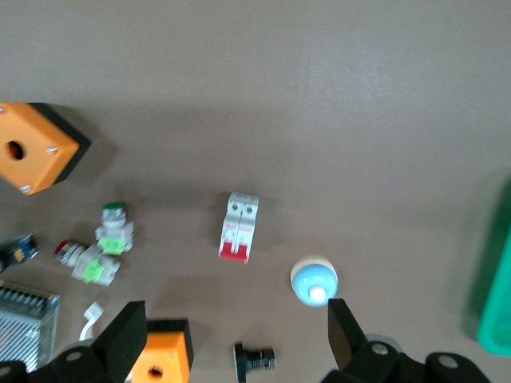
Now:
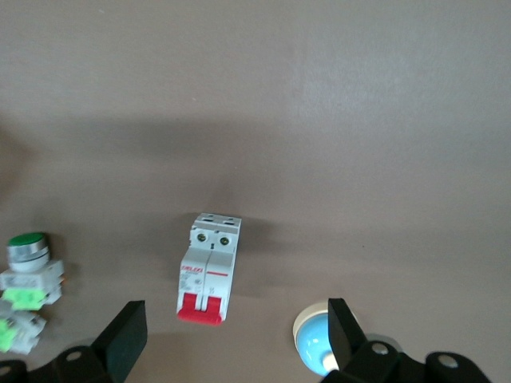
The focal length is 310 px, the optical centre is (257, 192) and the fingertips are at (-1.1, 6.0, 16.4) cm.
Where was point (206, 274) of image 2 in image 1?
[238, 230]
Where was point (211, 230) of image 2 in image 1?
[241, 203]
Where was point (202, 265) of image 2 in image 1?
[236, 224]
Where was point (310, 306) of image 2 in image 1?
[304, 258]
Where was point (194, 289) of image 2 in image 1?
[230, 239]
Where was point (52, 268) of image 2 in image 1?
[127, 227]
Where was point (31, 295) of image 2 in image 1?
[116, 243]
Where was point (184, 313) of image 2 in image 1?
[223, 255]
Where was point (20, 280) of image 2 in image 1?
[110, 233]
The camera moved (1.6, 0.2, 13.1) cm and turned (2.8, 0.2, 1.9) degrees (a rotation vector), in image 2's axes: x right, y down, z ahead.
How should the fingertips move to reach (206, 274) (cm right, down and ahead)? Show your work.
Match in image 1: (238, 230)
Lens distortion: small
With the camera's turn undone = (238, 230) rotated by (-2.8, -0.2, -1.9) degrees = (238, 246)
Shift in x = 238 - 206 = 32 px
Pixels from centre = 238 - 257 = -19 px
Depth = (focal length * move right - pixels from centre * move ahead) / shift = (310 * 1.6 - (-19) * 13.1) / 32 = (496 - (-248.9)) / 32 = 744.9 / 32 = 23.3 cm
Right of the camera = (x - centre x) * depth / focal length = (206 - 257) * 23.3 / 310 = -3.8 cm
Down from the camera = (y - centre y) * depth / focal length = (274 - 192) * 23.3 / 310 = 6.2 cm
Offset = (right, down, depth) - fingertips = (-3.8, 6.2, 23.3) - (-1.1, 6.0, 16.4) = (-2.7, 0.2, 6.9) cm
Between the fingers? no
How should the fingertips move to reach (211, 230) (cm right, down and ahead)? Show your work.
Match in image 1: (241, 203)
Lens distortion: small
With the camera's turn undone = (241, 203) rotated by (-2.8, -0.2, -1.9) degrees = (240, 219)
Shift in x = 240 - 211 = 29 px
Pixels from centre = 240 - 257 = -17 px
Depth = (focal length * move right - pixels from centre * move ahead) / shift = (310 * 1.6 - (-17) * 13.1) / 29 = (496 - (-222.7)) / 29 = 718.7 / 29 = 24.8 cm
Right of the camera = (x - centre x) * depth / focal length = (211 - 257) * 24.8 / 310 = -3.7 cm
Down from the camera = (y - centre y) * depth / focal length = (230 - 192) * 24.8 / 310 = 3.0 cm
Offset = (right, down, depth) - fingertips = (-3.7, 3.0, 24.8) - (-1.1, 6.0, 16.4) = (-2.6, -3.0, 8.4) cm
Between the fingers? no
